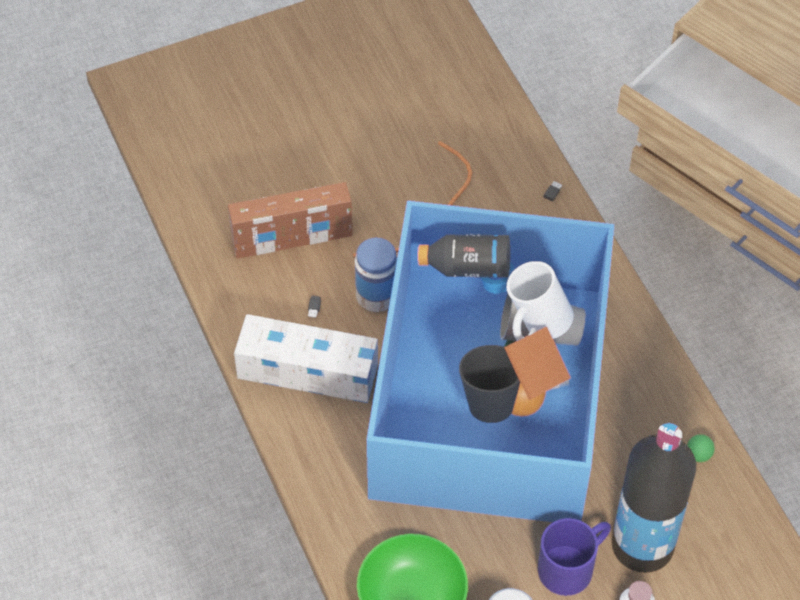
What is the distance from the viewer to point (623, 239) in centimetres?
378.1

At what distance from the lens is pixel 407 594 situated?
264.5 cm

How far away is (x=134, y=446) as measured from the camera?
352.5 centimetres

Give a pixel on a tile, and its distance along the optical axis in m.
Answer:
[537,363], 2.669 m

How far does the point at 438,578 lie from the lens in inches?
104.54

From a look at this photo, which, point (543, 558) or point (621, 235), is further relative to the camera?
point (621, 235)

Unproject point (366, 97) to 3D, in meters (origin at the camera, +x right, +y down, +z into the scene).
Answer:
(-0.054, -0.327, 3.129)

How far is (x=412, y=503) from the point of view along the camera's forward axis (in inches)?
107.14

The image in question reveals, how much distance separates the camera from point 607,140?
391.5cm

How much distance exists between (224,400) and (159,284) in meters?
0.292

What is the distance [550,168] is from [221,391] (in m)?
0.868

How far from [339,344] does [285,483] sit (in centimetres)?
21.4

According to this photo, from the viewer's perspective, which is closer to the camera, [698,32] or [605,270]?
[605,270]

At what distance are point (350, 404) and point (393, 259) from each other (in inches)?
8.65

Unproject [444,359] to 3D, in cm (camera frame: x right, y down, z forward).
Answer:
(6.6, 8.8, 285.3)

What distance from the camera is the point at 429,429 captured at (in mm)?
2788

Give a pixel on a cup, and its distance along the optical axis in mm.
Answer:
(489,383), 2737 mm

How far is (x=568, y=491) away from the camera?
262.8cm

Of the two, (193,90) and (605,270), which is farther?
(193,90)
